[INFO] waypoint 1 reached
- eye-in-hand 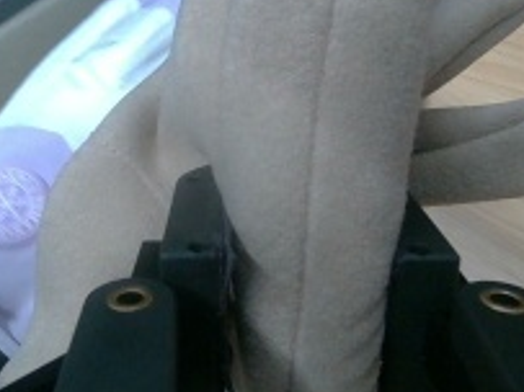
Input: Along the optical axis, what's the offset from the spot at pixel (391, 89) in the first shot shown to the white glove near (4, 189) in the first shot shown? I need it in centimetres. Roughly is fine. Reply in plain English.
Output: The gap is 13 cm.
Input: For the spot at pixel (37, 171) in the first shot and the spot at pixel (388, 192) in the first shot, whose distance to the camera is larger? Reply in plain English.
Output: The more distant is the spot at pixel (37, 171) in the first shot.
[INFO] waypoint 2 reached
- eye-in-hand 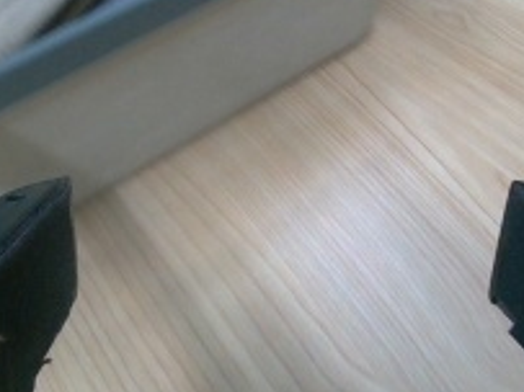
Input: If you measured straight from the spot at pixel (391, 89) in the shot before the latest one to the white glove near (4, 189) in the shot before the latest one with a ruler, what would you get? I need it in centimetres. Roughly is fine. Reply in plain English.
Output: 17 cm or so.
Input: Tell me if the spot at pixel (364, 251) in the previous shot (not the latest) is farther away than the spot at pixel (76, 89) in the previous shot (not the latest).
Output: no
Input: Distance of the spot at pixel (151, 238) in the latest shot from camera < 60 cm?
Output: yes
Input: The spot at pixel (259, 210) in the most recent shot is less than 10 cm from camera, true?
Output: no
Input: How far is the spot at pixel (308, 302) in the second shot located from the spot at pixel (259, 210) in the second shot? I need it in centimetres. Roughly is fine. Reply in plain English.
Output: I get 4 cm.
